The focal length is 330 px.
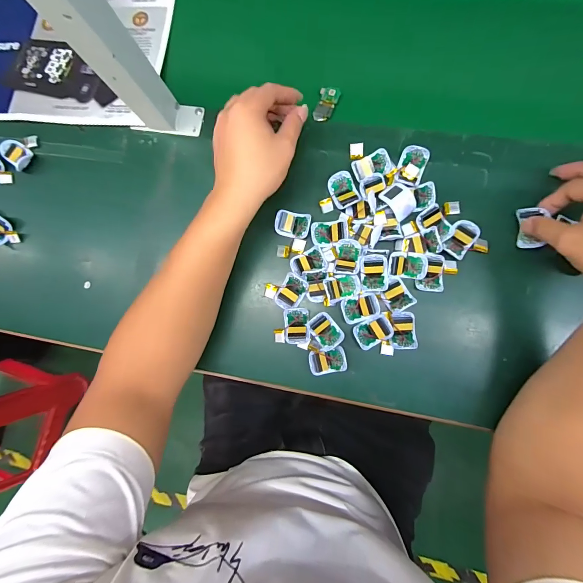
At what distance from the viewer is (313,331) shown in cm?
39.0

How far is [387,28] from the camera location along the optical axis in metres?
0.42

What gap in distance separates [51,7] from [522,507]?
580 millimetres

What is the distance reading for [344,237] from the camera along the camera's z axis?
38.9 cm

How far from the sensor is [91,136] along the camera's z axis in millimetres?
446

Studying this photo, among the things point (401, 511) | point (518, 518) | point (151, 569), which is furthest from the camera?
point (401, 511)

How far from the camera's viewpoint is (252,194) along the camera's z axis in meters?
0.33

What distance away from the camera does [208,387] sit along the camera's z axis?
22.30 inches

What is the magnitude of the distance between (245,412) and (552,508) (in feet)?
1.24

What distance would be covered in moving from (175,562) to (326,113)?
47.4 cm

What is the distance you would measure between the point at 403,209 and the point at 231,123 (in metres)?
0.21

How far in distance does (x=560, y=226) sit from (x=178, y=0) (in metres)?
0.56

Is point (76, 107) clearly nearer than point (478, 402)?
No

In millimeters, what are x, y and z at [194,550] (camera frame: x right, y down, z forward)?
(-73, 193, 245)

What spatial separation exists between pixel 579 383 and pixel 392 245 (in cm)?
21.5

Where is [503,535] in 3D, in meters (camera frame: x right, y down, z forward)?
(0.196, 0.225, 0.303)

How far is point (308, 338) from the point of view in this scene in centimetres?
38.8

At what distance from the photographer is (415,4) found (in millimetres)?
402

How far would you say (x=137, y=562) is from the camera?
225 mm

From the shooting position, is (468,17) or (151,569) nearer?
(151,569)

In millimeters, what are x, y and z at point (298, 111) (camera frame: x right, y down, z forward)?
(7, -196, 358)

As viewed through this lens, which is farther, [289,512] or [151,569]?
[289,512]

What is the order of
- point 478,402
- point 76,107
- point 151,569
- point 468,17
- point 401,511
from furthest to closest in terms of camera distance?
point 401,511, point 76,107, point 468,17, point 478,402, point 151,569
